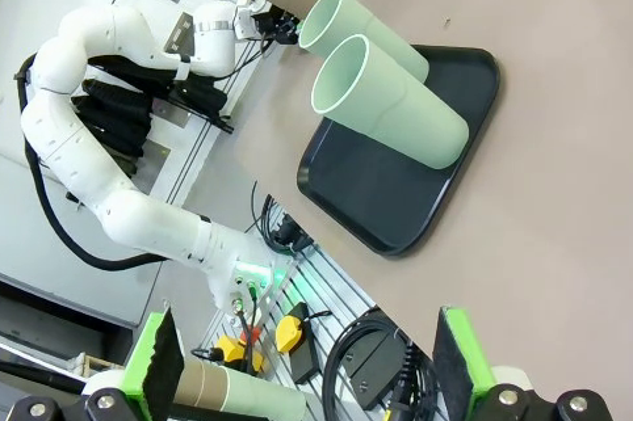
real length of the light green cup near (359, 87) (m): 0.172
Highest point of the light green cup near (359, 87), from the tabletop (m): 0.163
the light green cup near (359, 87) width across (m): 0.071
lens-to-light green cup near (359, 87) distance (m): 0.414
